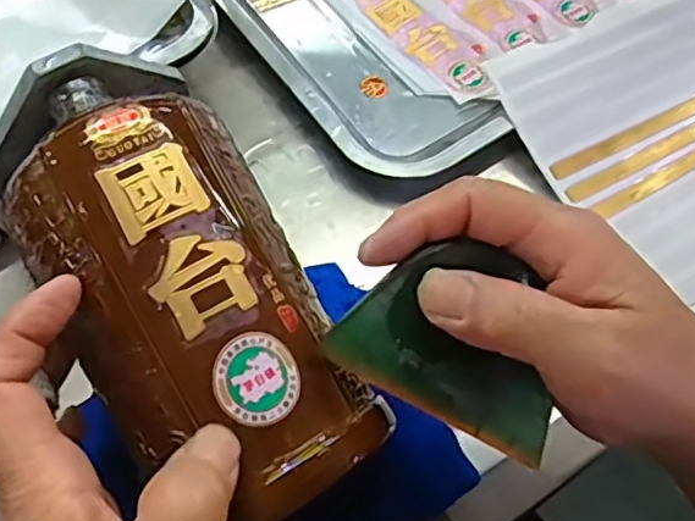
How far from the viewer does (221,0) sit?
1.387ft

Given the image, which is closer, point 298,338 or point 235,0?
point 298,338

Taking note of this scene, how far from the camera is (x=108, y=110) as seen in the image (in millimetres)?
233

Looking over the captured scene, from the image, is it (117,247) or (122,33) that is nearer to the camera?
(117,247)

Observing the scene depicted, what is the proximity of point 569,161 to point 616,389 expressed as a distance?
8.41 inches

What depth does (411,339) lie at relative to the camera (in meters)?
0.233

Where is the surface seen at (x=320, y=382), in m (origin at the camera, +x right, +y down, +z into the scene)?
(-0.010, 0.041, 0.236)

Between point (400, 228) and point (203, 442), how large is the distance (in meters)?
0.091

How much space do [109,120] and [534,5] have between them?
0.333 m

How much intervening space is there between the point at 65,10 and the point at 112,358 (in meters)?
0.244

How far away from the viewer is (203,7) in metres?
0.363

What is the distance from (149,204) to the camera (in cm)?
22.4

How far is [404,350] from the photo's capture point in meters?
0.234

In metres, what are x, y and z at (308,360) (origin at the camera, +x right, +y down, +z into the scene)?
(-0.014, 0.033, 0.234)

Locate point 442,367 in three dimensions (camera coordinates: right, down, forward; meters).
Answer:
(0.031, 0.035, 0.236)

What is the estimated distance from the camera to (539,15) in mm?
455

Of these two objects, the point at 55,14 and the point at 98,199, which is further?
the point at 55,14

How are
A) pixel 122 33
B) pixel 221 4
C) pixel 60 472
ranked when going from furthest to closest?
pixel 221 4 → pixel 122 33 → pixel 60 472

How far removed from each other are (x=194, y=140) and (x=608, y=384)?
0.157 meters

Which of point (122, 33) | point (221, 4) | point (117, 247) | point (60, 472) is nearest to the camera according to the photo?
point (60, 472)

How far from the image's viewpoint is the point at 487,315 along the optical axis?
0.705 feet

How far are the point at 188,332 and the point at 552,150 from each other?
0.274 meters

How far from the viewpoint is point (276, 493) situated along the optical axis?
0.233 meters
